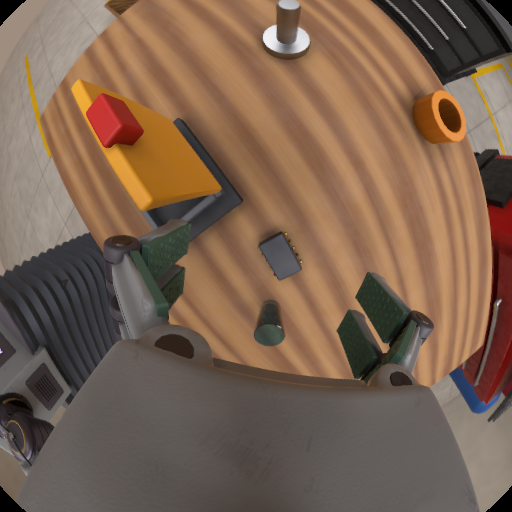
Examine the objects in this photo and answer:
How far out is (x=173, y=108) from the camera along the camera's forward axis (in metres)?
0.20

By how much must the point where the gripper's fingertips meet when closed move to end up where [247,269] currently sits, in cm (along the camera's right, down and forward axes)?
(-2.1, 0.0, 13.6)

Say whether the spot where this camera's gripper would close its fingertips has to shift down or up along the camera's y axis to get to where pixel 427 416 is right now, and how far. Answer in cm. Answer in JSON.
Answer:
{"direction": "down", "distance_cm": 1.9}

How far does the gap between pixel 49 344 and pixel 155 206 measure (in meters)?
0.56

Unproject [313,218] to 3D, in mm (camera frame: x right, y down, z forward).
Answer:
(68, -44, 235)

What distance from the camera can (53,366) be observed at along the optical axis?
0.916 feet

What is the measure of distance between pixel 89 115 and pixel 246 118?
186 millimetres

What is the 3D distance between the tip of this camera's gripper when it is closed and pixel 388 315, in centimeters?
7.0

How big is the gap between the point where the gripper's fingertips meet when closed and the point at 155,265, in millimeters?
71

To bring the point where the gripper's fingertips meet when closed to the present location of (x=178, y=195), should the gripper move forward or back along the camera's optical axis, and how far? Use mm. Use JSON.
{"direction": "back", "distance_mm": 35}

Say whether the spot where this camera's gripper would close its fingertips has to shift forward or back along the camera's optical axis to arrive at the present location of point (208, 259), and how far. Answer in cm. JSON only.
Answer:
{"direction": "forward", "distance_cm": 13.6}

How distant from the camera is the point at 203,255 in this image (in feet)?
0.86

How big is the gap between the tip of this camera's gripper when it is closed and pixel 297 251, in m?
0.13

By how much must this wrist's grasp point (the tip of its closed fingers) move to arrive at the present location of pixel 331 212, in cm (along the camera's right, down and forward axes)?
(7.9, -6.9, 10.3)

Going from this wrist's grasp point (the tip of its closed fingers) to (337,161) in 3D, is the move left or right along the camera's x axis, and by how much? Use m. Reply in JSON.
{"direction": "right", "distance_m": 0.083}

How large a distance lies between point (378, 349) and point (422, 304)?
271mm

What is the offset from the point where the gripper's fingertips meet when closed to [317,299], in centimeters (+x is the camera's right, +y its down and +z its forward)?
(7.4, 4.2, 14.4)

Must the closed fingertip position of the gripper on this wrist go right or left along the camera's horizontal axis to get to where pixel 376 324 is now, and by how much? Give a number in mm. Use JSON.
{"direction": "right", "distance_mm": 54}

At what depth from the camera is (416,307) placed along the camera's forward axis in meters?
0.27

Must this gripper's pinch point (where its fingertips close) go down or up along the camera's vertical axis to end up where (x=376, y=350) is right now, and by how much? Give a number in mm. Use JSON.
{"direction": "down", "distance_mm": 36}
